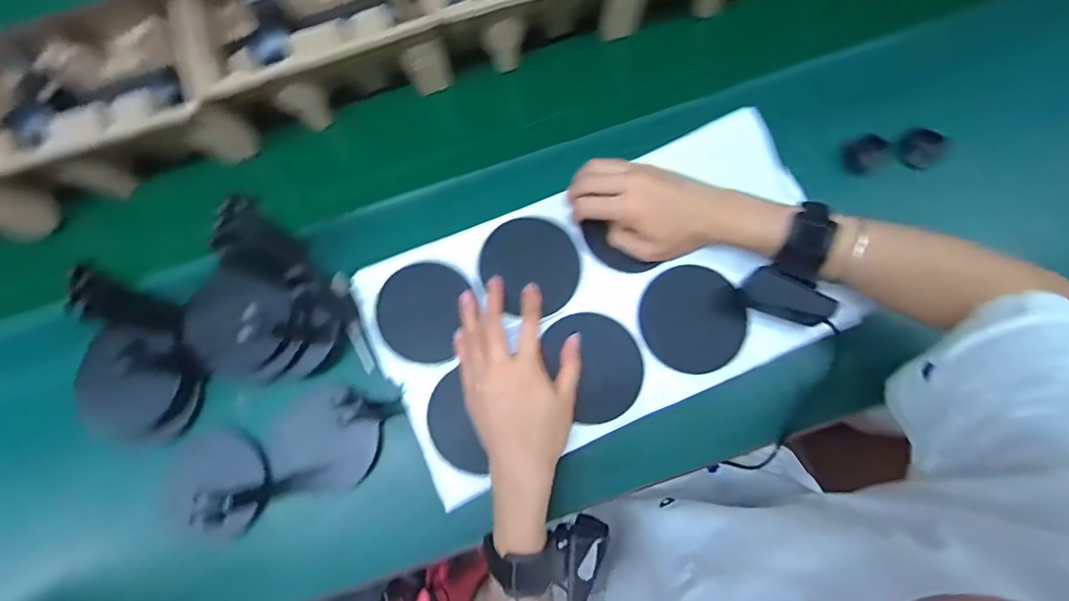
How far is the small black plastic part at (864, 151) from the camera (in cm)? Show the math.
Endpoints: (838, 149), (889, 148)
Real span ≈ 5.1 cm
Span in pixels = √((889 - 838)² + (149 - 148)²) = 51 px
Focal length ≈ 500 px
Distance from the camera = focal length × real span / span in pixels = 500 × 5.1 / 51 = 50.0 cm
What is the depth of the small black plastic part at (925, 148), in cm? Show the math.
Endpoints: (895, 148), (948, 148)
Real span ≈ 5.3 cm
Span in pixels = 948 - 895 = 53 px
Distance from the camera = focal length × real span / span in pixels = 500 × 5.3 / 53 = 50.0 cm
